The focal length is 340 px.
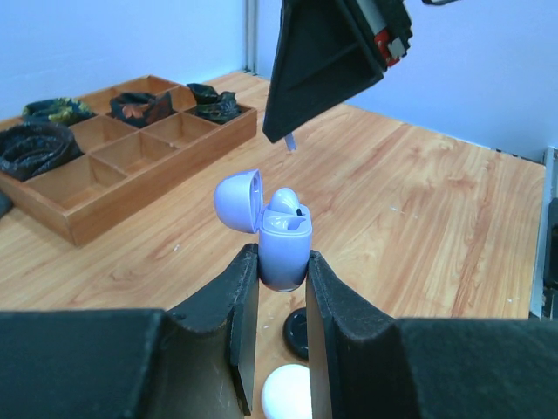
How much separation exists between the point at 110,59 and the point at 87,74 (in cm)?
5.1

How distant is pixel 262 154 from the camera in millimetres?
557

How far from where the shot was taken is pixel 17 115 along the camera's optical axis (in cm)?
53.2

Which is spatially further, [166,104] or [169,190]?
[166,104]

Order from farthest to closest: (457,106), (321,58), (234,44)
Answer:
(234,44)
(457,106)
(321,58)

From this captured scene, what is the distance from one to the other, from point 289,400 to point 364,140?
1.583ft

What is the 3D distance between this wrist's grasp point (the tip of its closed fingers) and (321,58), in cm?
11.9

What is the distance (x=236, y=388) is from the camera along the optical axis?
0.288 ft

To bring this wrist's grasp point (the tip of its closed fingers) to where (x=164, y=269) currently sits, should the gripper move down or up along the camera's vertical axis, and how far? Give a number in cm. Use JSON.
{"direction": "down", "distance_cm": 4.1}

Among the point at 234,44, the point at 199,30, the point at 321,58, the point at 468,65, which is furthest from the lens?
the point at 234,44

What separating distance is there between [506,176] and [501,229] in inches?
6.15

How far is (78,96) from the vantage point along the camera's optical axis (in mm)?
597

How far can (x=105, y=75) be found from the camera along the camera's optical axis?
2.040 feet

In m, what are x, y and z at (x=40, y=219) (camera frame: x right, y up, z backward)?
(-0.282, -0.008, -0.389)

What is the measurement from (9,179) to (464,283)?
0.522 m

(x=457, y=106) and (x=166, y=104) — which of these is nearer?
(x=166, y=104)

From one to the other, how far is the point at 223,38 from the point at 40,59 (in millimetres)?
427

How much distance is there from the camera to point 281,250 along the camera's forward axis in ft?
0.401

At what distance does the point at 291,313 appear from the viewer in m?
0.309

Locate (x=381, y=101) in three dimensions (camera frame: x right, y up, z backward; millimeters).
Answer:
(227, 260, -795)

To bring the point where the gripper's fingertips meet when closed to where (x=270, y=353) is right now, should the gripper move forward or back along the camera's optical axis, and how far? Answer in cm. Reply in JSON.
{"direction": "forward", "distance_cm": 14.8}

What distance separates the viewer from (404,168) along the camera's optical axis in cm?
55.3

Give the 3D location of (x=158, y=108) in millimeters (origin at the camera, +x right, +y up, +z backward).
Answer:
(-190, 156, -511)

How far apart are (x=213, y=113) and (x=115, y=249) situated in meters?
0.265

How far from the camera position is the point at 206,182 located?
1.594ft

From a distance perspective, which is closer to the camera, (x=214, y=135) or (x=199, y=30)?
(x=214, y=135)

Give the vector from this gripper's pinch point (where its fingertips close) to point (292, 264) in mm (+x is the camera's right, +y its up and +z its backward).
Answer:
(4, 0, 25)
